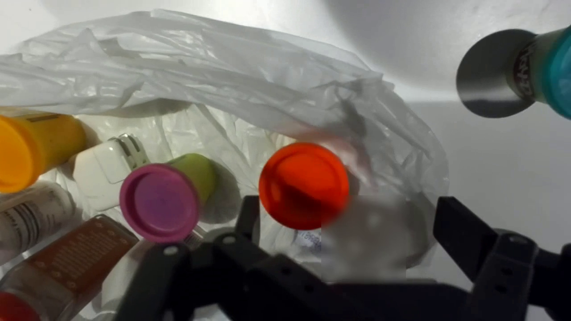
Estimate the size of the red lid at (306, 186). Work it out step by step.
Real size: about 5.0 cm
Endpoints: (258, 186), (348, 186)
Size in pixels = 348 - 258 = 90 px
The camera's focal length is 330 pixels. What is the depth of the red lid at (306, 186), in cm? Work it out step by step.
Distance from the camera = focal length * real size / size in pixels = 330 * 5.0 / 90 = 18.3 cm
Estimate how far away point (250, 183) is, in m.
0.238
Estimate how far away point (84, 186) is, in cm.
23.3
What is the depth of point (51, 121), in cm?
22.9
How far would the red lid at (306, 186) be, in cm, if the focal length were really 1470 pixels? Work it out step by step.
Distance from the camera = focal length * real size / size in pixels = 1470 * 5.0 / 90 = 81.7 cm
